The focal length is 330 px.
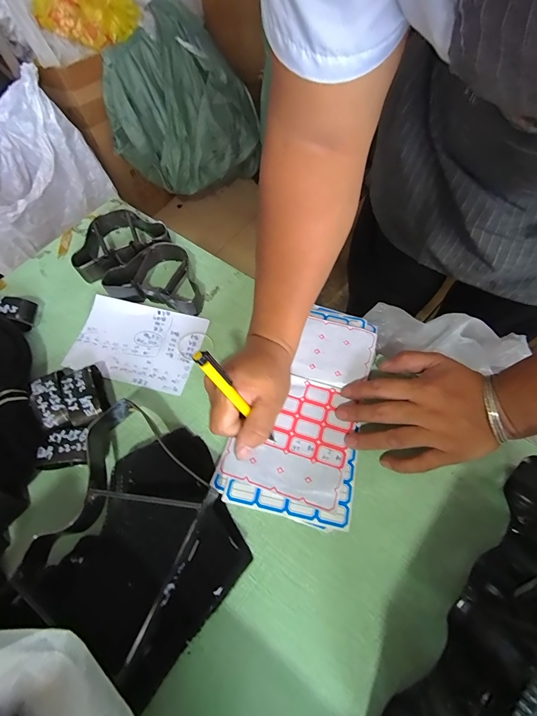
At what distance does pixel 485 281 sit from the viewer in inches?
19.19

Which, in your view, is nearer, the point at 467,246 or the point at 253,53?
the point at 467,246

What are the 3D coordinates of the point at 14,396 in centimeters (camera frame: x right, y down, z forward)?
(-26.0, 3.9, 34.1)

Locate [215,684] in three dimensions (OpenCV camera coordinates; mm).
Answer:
(-42, 258, 264)

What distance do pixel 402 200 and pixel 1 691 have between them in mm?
586

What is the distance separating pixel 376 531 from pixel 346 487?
0.143ft

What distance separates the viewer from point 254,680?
267 mm

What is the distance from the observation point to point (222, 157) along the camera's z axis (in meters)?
1.313

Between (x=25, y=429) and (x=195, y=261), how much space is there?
280 mm

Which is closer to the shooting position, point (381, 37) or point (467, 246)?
point (381, 37)

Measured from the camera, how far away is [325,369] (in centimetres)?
36.7

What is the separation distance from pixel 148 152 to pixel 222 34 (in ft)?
1.608

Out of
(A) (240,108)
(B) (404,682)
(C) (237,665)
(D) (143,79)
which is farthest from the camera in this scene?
(A) (240,108)

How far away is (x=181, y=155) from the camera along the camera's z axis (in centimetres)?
124.8

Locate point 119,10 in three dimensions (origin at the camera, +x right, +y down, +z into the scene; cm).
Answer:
(-49.3, -115.0, 110.6)

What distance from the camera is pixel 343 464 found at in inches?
12.83

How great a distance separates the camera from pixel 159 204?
5.059ft

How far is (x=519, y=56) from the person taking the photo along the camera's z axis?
0.487ft

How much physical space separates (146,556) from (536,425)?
0.348 metres

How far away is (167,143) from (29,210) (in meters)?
0.520

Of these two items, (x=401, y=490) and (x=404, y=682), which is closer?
(x=404, y=682)

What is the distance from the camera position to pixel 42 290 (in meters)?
0.447

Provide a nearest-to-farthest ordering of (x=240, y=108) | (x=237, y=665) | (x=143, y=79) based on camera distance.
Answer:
(x=237, y=665) → (x=143, y=79) → (x=240, y=108)
